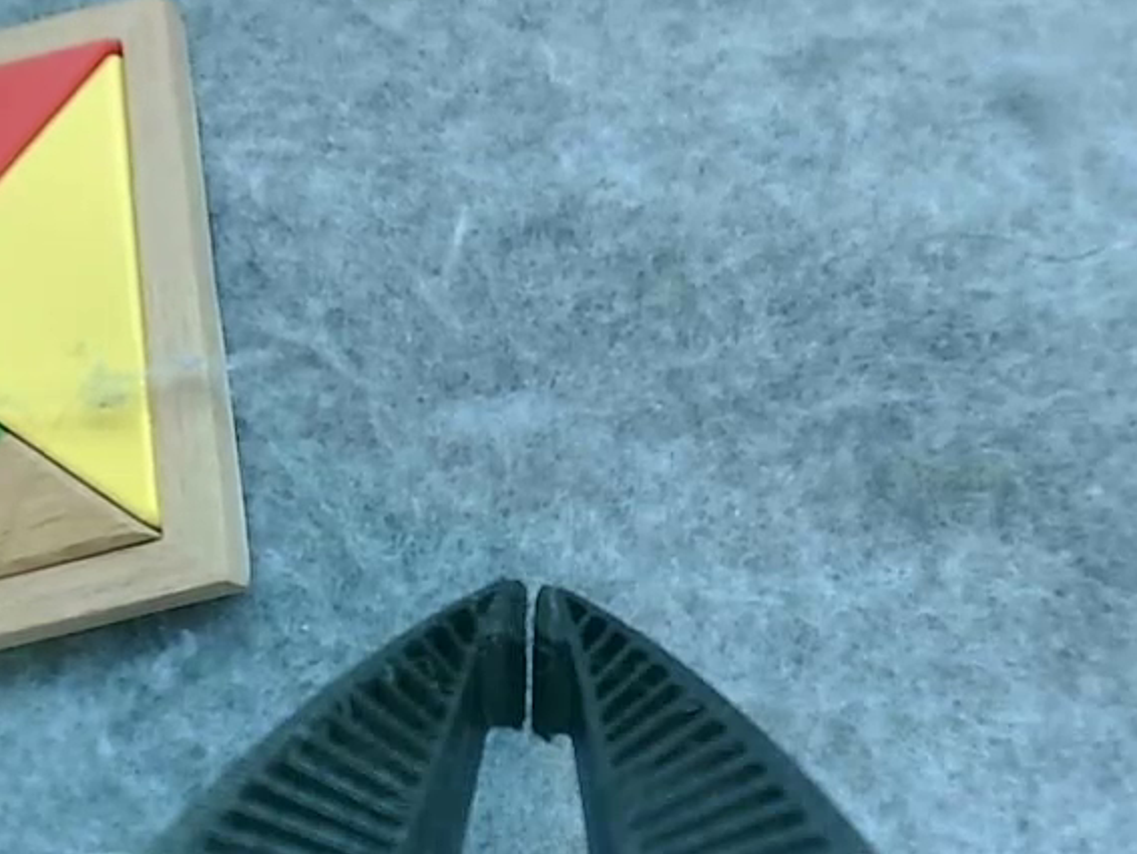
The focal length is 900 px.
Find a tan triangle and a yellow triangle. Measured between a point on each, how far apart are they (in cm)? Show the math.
Tan triangle: at (21, 517), depth: about 14.7 cm
Yellow triangle: at (29, 306), depth: about 15.8 cm
Difference in the image plane: about 3.6 cm
Depth difference = 15.8 - 14.7 = 1.1 cm
Straight-line distance = sqrt(difference in the image plane^2 + depth difference^2) = sqrt(3.6^2 + 1.1^2) = 3.8 cm
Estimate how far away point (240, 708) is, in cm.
14.5
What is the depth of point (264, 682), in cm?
14.6
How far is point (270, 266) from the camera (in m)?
0.167
